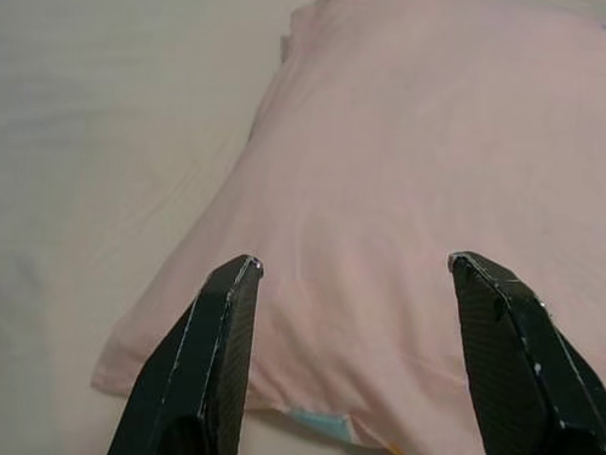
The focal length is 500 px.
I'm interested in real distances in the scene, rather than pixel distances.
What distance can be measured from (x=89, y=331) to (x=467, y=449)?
0.281 m

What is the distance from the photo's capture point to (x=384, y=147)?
0.299m

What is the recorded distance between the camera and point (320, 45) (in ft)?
1.292

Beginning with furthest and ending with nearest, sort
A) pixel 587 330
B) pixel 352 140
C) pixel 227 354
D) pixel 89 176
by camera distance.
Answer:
1. pixel 89 176
2. pixel 352 140
3. pixel 587 330
4. pixel 227 354

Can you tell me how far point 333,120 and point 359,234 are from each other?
0.091m

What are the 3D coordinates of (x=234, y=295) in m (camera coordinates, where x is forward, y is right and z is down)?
(0.090, -0.012, 0.012)

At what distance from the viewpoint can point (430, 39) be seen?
1.189 feet

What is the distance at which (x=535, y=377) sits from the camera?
0.235ft

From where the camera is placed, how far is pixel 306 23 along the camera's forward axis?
443mm

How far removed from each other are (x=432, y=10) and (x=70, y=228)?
1.164ft

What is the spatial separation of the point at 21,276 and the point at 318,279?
0.283 metres

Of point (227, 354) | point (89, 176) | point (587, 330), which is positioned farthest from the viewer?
point (89, 176)

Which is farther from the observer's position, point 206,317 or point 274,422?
point 274,422

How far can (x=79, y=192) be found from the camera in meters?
0.453

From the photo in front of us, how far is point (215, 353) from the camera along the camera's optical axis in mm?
77

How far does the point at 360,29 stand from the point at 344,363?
0.270 meters

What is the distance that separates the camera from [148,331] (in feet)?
0.967

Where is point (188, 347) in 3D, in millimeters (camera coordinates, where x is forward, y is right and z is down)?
(78, -18, 19)

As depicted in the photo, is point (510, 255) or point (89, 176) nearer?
point (510, 255)

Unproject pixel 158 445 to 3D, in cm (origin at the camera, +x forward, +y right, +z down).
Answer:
(6.4, -1.9, 2.8)

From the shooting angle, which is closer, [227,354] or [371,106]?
[227,354]

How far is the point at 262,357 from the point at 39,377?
190 millimetres

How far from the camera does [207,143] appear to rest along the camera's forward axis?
0.460 m
